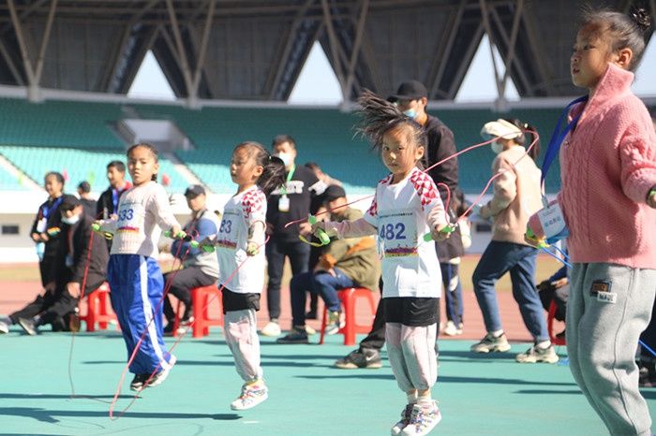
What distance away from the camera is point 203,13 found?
146 feet

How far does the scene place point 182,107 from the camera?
146ft

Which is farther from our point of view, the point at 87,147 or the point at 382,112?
the point at 87,147

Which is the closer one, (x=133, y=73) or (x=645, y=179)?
(x=645, y=179)

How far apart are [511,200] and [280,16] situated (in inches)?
1470

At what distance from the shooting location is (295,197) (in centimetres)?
1198

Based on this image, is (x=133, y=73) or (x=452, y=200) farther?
(x=133, y=73)

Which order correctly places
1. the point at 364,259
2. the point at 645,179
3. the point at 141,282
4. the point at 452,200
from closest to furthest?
the point at 645,179, the point at 141,282, the point at 452,200, the point at 364,259

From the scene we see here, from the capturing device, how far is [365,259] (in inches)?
428

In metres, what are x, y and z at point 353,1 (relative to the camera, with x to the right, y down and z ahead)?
(1.00, -8.42, 43.69)

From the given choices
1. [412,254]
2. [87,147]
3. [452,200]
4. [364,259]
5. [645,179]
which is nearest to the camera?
[645,179]

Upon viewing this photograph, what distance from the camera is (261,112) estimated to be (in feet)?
148

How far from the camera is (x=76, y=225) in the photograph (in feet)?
39.2

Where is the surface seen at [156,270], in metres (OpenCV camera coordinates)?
(-1.07, 0.33, 6.99)

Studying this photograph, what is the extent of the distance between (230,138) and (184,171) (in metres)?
2.73

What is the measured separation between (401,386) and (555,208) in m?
1.53

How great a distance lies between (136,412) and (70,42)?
40.3 meters

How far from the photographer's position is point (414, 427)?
520 cm

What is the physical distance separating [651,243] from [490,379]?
409cm

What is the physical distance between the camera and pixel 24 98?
41438 mm

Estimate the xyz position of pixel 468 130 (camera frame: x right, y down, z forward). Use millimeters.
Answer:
(5412, -3384, 43469)

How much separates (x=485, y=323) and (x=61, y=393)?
4.07 meters

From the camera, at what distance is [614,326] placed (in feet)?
13.1
